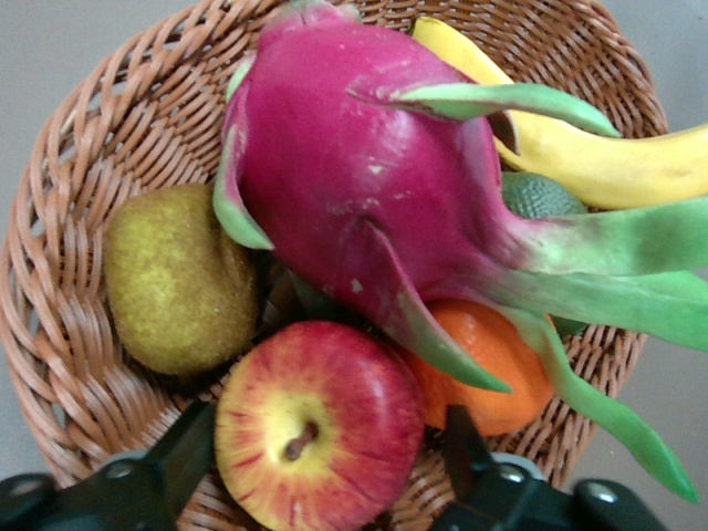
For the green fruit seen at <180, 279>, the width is 4.9 cm.
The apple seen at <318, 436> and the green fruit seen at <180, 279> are 6.6 cm apart.
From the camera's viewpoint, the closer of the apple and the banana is the apple.
